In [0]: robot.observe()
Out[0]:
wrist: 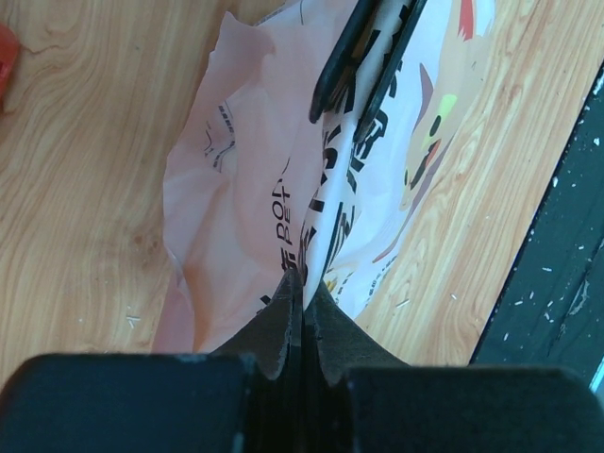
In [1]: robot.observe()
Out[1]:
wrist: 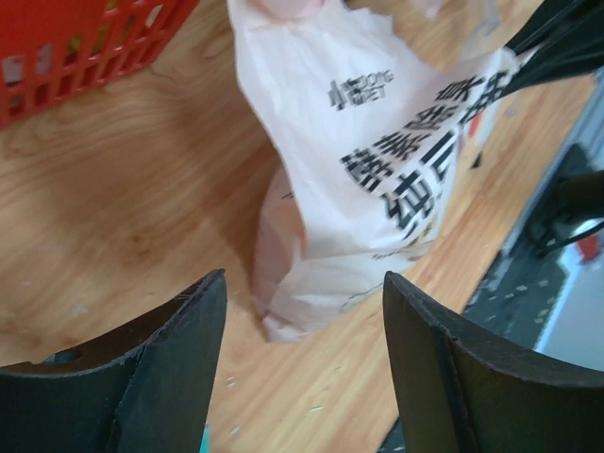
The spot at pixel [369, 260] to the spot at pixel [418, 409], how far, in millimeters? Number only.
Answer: 95
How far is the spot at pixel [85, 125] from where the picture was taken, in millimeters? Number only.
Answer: 288
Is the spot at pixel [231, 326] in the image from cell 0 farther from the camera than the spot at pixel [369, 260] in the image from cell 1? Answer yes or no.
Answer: no
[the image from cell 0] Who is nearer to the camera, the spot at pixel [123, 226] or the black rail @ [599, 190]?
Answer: spot at pixel [123, 226]
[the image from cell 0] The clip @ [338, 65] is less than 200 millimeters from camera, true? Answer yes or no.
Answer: yes
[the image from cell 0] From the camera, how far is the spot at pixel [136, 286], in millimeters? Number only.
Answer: 288
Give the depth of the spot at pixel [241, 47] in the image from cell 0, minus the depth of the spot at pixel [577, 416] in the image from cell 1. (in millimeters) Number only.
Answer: 125
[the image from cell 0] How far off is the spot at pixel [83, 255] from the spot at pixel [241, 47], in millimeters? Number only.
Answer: 189
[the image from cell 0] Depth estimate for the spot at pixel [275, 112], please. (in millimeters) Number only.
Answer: 156
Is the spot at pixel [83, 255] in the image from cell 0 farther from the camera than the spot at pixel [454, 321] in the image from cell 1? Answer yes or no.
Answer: yes
